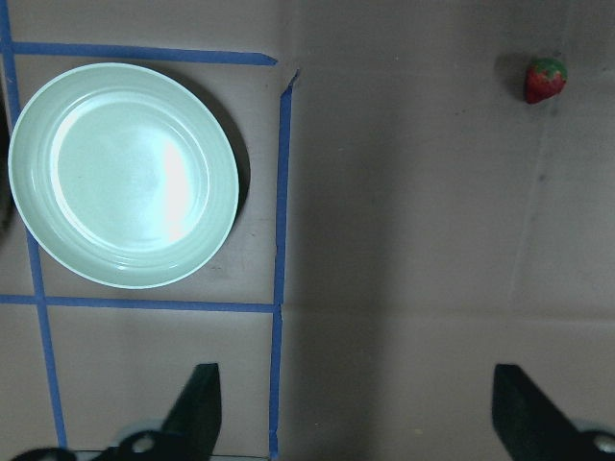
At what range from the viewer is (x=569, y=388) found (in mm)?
494

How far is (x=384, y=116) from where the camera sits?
0.405m

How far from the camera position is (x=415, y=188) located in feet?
1.394

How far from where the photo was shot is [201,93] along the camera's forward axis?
39.6 cm

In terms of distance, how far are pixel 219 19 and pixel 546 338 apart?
45.2 centimetres

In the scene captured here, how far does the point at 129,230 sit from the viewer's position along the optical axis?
0.427 meters

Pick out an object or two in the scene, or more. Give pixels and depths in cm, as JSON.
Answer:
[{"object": "plate", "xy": [123, 173], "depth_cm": 41.1}]

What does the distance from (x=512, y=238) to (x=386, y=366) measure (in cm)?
18.6

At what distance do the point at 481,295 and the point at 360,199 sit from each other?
16.3 cm

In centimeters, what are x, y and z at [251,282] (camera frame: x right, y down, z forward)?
(-5.9, 5.1, 45.0)

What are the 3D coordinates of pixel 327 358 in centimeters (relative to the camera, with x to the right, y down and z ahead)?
(1.8, 13.6, 47.8)

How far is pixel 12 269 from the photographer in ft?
1.441

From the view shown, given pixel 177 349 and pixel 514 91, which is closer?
pixel 514 91

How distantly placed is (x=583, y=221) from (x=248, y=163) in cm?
33.2

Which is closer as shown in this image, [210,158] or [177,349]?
[210,158]

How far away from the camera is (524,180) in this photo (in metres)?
0.425

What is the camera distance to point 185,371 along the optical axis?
0.479 meters
